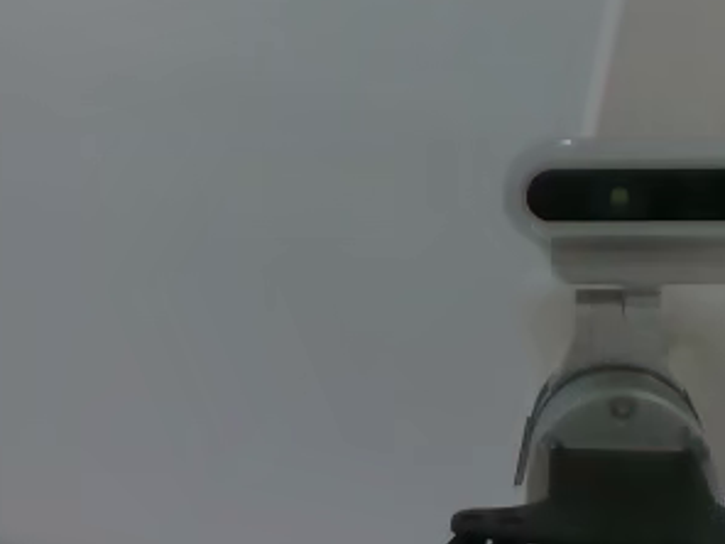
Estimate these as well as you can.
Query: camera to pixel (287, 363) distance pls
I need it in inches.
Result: 35.2in.
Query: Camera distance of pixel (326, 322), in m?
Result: 0.889m.
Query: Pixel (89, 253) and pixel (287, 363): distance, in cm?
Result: 13.9cm.
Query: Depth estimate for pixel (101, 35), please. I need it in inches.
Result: 35.6in.
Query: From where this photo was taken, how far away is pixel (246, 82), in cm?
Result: 89.2cm.
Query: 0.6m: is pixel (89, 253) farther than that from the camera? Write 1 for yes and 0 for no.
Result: 1
